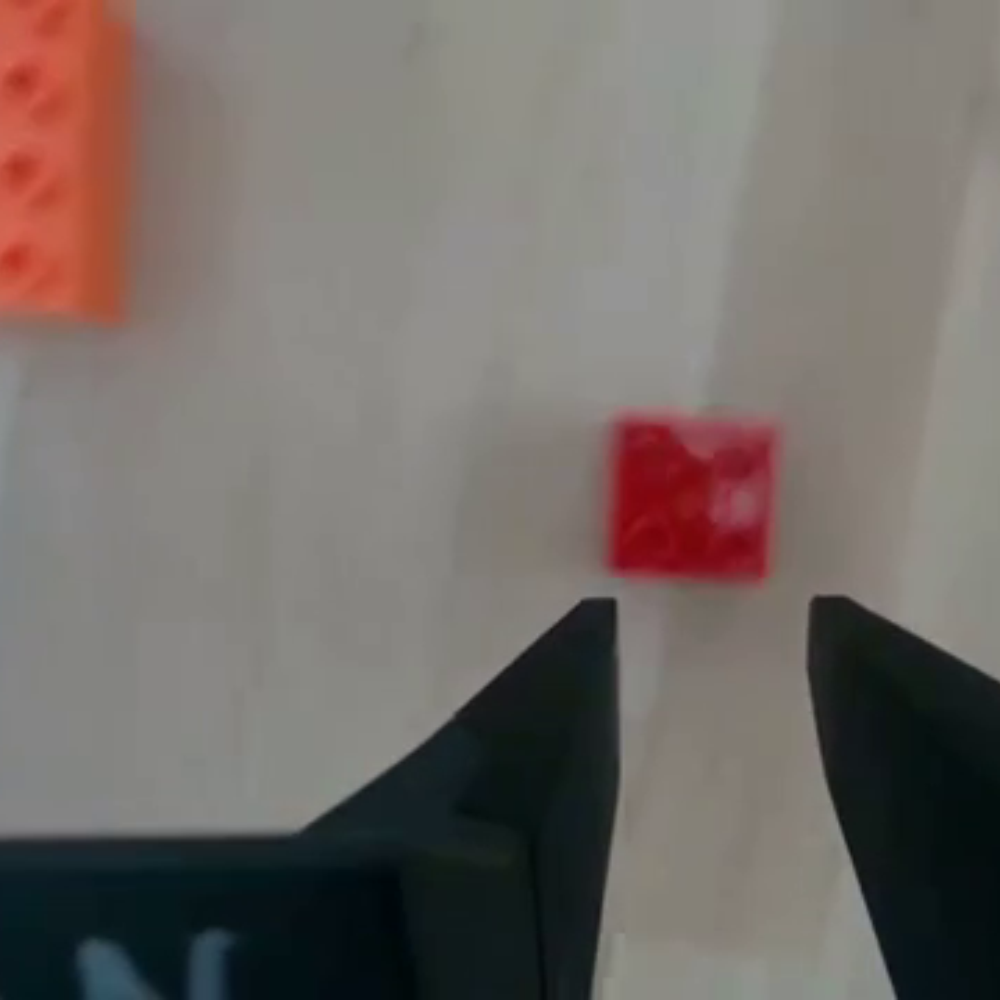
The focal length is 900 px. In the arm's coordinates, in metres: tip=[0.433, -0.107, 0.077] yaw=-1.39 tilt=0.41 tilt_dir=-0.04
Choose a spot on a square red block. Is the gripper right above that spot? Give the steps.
Square red block: at (693, 501)
Spot straight below the gripper: (630, 601)
Offset right in the picture ~ 0.011 m
Offset up in the picture ~ 0.021 m
Picture right, in the arm's axes = (cos(yaw), sin(yaw)) = (cos(-1.39), sin(-1.39)) = (0.180, -0.984)
Picture up, in the arm's axes = (-sin(yaw), cos(yaw)) = (0.984, 0.180)
Move = offset right * picture right + offset up * picture up = 0.011 * (0.180, -0.984) + 0.021 * (0.984, 0.180) = (0.023, -0.007) m
Target = tip + move = (0.433, -0.107) + (0.023, -0.007) = (0.456, -0.114) m
Length of the move = sqrt(0.023**2 + (-0.007)**2) = 0.024 m
Lined up (within 0.02 m)? 0.024 >= 0.02, so no
